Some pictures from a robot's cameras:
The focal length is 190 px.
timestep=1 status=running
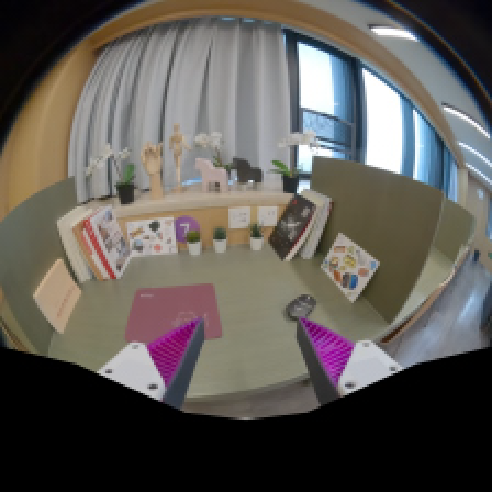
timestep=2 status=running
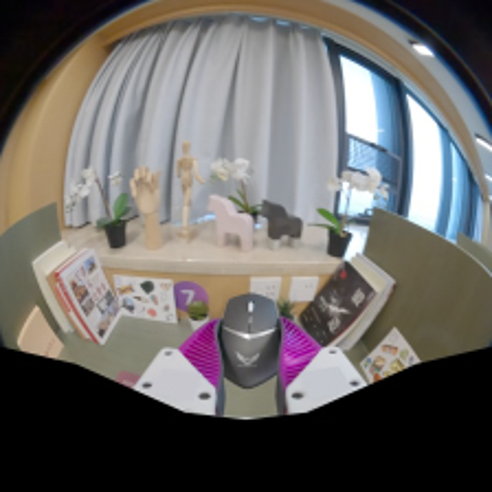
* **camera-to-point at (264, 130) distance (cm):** 70.1
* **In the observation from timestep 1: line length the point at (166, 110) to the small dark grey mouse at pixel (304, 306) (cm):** 110.8
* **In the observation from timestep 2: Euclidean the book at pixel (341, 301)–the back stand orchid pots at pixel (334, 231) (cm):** 22.2
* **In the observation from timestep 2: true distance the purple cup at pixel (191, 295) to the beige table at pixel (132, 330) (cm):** 23.6
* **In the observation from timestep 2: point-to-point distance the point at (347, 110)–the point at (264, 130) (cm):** 72.3
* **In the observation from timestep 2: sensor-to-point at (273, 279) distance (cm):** 53.9
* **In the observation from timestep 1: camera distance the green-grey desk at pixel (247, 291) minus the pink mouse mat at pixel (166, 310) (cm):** 9.2
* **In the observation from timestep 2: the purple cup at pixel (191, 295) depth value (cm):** 54.1
